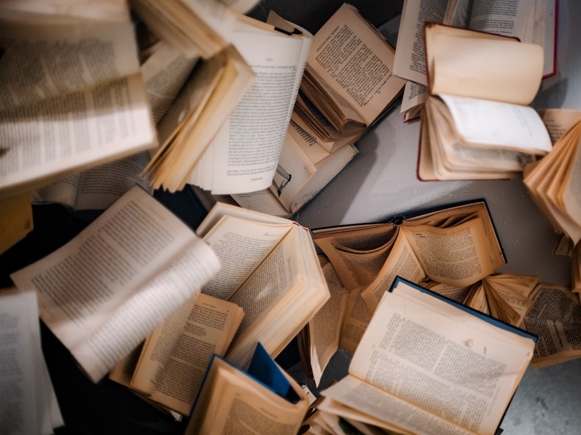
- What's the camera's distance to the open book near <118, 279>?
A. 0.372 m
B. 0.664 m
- B
